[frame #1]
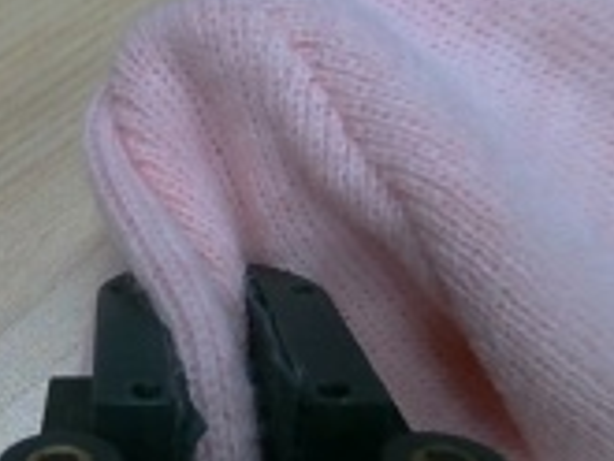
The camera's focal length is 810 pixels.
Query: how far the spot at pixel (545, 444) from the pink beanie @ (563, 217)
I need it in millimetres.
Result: Close to 31 millimetres.
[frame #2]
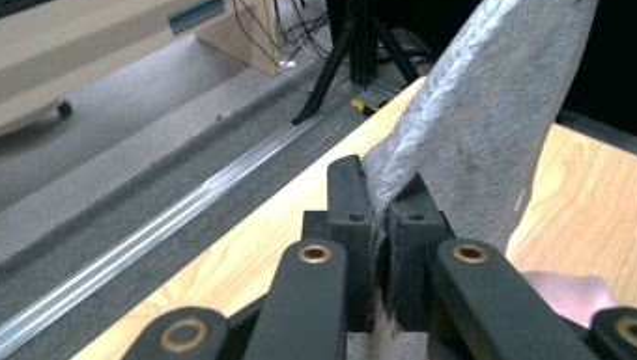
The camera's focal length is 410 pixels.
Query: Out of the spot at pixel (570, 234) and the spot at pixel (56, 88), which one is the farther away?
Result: The spot at pixel (56, 88) sits farther back.
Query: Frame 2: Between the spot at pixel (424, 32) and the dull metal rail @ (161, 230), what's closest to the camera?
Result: The dull metal rail @ (161, 230), it seems.
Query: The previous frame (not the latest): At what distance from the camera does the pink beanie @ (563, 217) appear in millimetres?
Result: Its depth is about 119 millimetres.
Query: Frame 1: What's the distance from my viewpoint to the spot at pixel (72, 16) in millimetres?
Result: That's 147 millimetres.
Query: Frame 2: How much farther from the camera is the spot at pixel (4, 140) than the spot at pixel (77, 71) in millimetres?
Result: Looks like 377 millimetres.
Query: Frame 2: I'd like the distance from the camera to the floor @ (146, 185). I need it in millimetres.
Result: The camera is 1304 millimetres from the floor @ (146, 185).
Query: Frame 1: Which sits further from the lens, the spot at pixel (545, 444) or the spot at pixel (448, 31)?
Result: It would be the spot at pixel (448, 31).
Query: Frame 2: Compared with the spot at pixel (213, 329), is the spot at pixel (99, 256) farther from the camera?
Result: Yes.
